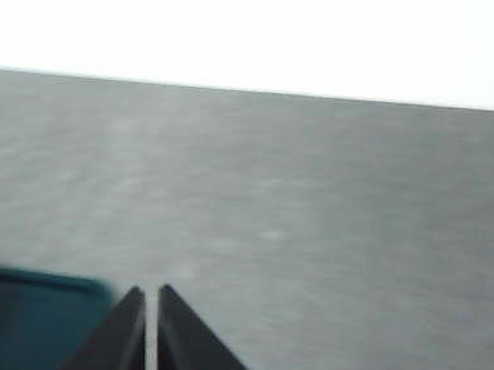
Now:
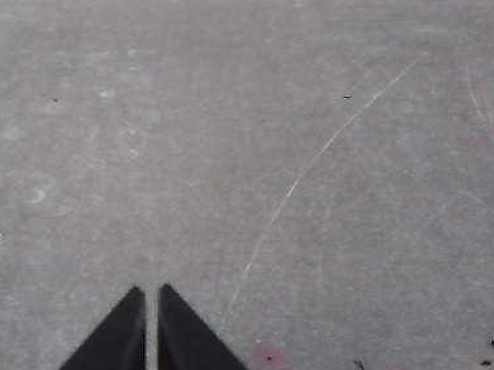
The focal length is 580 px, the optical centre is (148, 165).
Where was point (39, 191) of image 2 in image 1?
hidden
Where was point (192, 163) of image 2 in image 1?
[345, 341]
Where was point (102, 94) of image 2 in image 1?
[267, 236]
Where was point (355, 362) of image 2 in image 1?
out of view
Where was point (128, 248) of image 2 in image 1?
out of view
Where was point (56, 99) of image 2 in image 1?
[224, 235]
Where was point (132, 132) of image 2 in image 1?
[291, 289]
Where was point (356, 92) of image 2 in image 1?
out of view
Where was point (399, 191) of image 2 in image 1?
out of view
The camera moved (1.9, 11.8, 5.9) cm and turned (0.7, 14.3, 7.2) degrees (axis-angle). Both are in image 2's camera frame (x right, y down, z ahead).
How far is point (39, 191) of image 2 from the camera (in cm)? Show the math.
Match in image 1: hidden, so can't triangulate
Depth by eye ≈ 34.8 cm
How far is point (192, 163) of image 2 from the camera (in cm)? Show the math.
Match in image 1: (345, 341)
Lens distortion: small
With the camera's turn undone = (345, 341) rotated by (-0.7, -14.3, -7.2) degrees = (213, 323)
Disparity in y = 323 − 163 = 160 px
Pixels from centre = 323 − 165 = 158 px
Depth = (focal length × move down − pixels from centre × move ahead) ÷ disparity = (580 × 11.8 − 158 × 5.9) ÷ 160 = (6844 − 932.2) ÷ 160 = 5911.8 ÷ 160 = 36.9 cm
